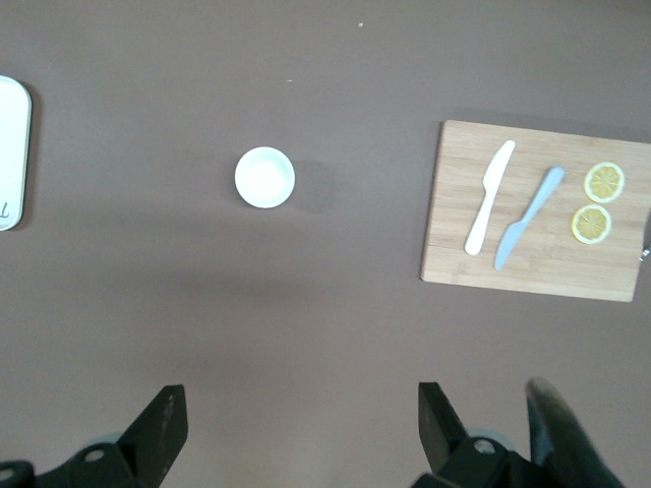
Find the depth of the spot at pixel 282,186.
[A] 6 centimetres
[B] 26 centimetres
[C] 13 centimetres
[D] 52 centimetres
D
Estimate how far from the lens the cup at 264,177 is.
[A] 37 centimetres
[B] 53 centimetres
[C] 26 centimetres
B
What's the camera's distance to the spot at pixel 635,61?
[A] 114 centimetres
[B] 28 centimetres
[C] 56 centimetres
C
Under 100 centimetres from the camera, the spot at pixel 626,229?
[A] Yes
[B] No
A
